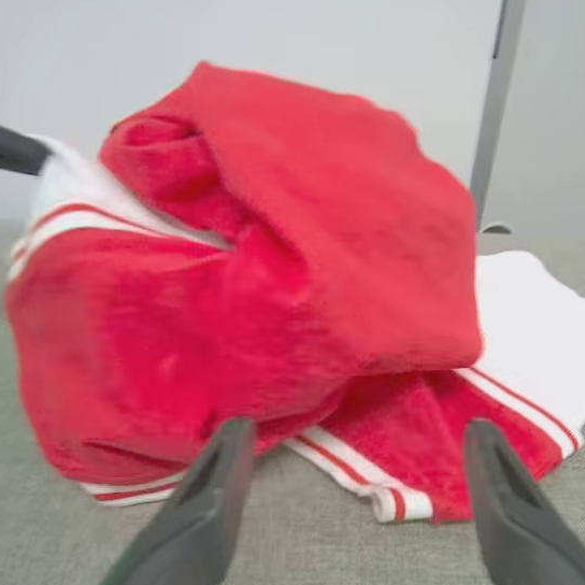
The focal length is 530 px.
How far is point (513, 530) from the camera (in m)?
0.080
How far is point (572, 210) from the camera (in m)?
0.640
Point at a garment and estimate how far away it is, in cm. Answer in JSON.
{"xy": [268, 288], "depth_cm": 16.0}
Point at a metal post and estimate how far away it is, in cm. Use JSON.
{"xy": [500, 86], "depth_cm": 55.6}
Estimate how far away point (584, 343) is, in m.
0.287
